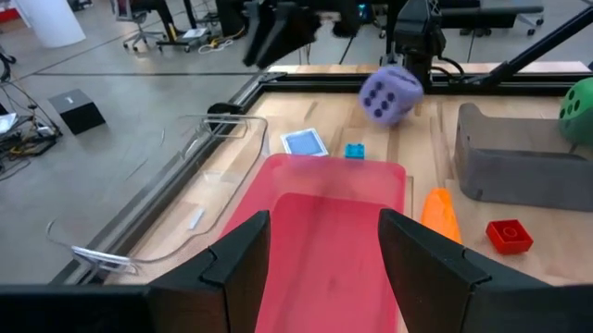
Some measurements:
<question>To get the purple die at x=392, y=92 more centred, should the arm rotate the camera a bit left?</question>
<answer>no</answer>
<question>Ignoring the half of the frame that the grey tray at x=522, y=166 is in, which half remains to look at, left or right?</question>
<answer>left</answer>
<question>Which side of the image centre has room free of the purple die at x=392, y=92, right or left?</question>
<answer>left</answer>
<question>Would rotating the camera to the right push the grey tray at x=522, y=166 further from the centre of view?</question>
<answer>no</answer>
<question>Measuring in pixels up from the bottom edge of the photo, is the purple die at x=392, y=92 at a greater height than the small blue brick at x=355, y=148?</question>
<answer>yes</answer>
